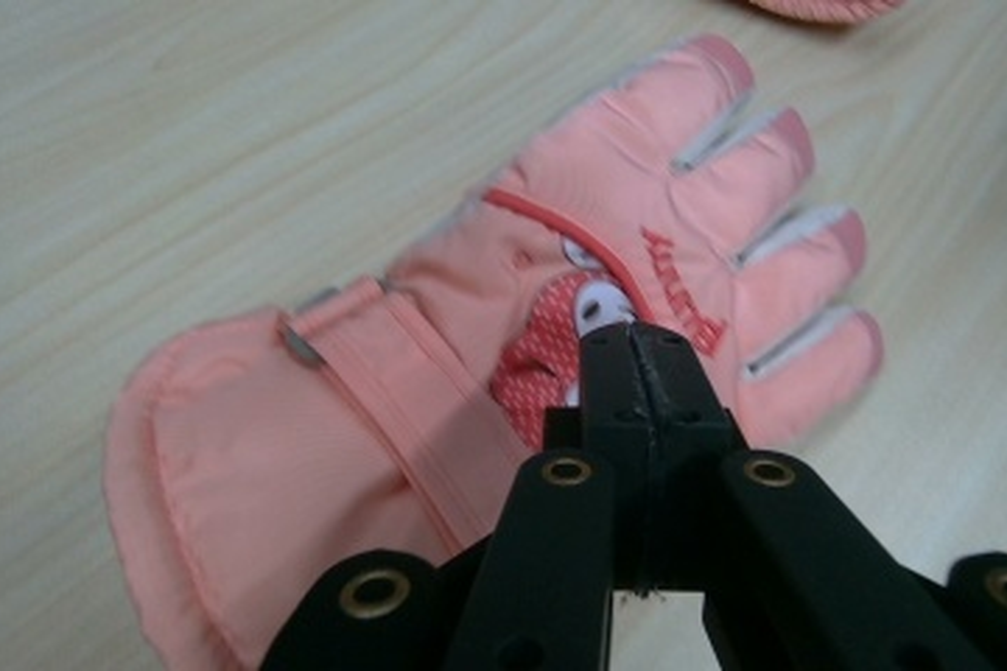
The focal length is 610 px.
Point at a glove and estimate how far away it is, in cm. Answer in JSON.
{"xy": [323, 440], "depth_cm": 11.1}
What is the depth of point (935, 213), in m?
0.22
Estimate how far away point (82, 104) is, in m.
0.20
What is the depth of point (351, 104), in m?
0.21
